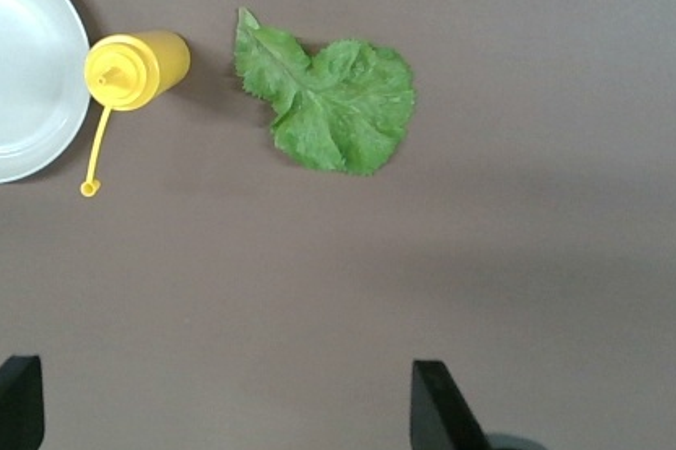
- If a person described the green lettuce leaf as being to the left of the yellow squeeze bottle @ (130, 69) here, did they make an error?
Options: no | yes
- yes
- If the frame were rotated by one half-turn, where would the yellow squeeze bottle @ (130, 69) sit relative to the green lettuce leaf, right or left?
Options: right | left
- right
